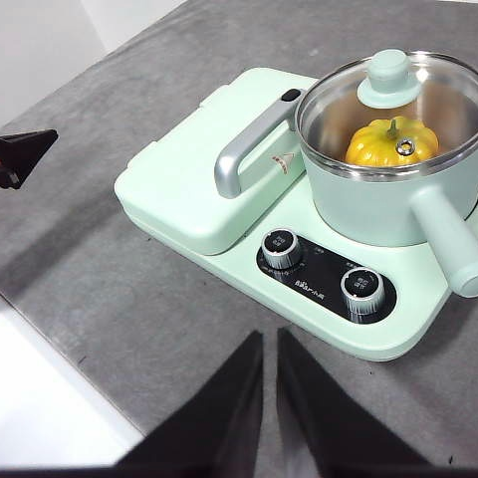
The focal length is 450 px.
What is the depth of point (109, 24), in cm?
144.7
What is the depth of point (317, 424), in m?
0.076
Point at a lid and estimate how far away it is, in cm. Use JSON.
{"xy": [431, 89], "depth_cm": 38.6}
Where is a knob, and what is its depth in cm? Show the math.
Position in the image: (281, 244)
Endpoints: (274, 229), (288, 267)
Size in pixels = sqrt((288 - 274)**2 + (267 - 229)**2) = 40 px
Actual size ~ 3.8 cm
Distance from the camera = focal length * actual size / size in pixels = 450 * 3.8 / 40 = 42.8 cm
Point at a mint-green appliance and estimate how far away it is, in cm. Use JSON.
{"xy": [256, 229], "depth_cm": 43.8}
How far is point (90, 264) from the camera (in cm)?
54.1
